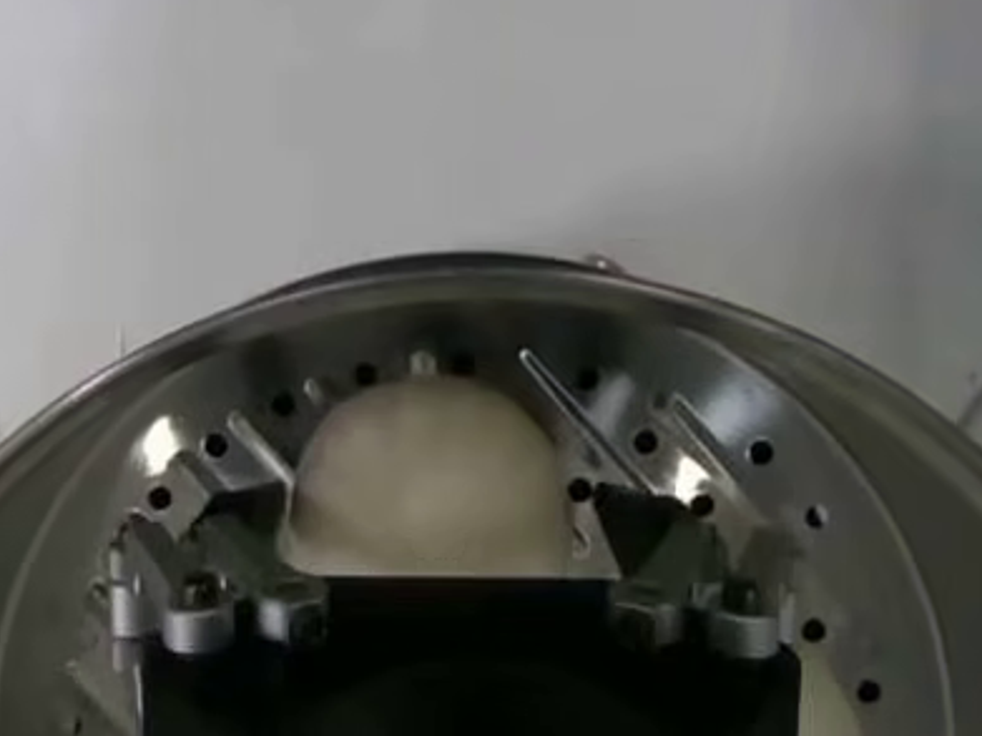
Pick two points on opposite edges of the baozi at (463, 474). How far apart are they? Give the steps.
Real size ≈ 7.8 cm
Edge pixels: (297, 474), (563, 474)
Size in the image = 563 - 297 = 266 px
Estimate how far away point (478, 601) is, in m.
0.155
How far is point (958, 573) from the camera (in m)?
0.216
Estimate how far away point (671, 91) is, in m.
0.372
